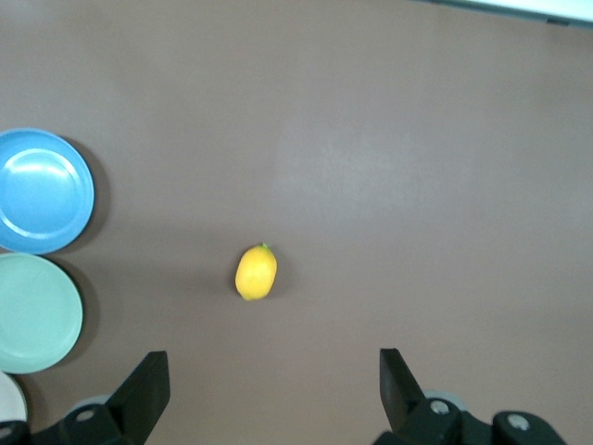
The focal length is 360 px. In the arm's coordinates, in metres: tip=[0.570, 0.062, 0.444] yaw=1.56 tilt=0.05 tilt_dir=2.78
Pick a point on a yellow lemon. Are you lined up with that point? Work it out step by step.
Yellow lemon: at (256, 271)
Going straight down, the gripper lands at: (285, 242)
Error right in the image ≈ -0.044 m
Error up in the image ≈ -0.036 m
Image right, in the arm's axes = (cos(yaw), sin(yaw)) = (cos(1.56), sin(1.56)) = (0.011, 1.000)
Image up, in the arm's axes = (-sin(yaw), cos(yaw)) = (-1.000, 0.011)
Move = error right · image right + error up · image up = -0.044 · (0.011, 1.000) + (-0.036) · (-1.000, 0.011) = (0.036, -0.044) m
New position = tip + move = (0.570, 0.062) + (0.036, -0.044) = (0.606, 0.018) m
Distance to move = √(0.036² + (-0.044)²) = 0.057 m
Lined up (within 0.02 m)? 0.057 ≥ 0.02, so no
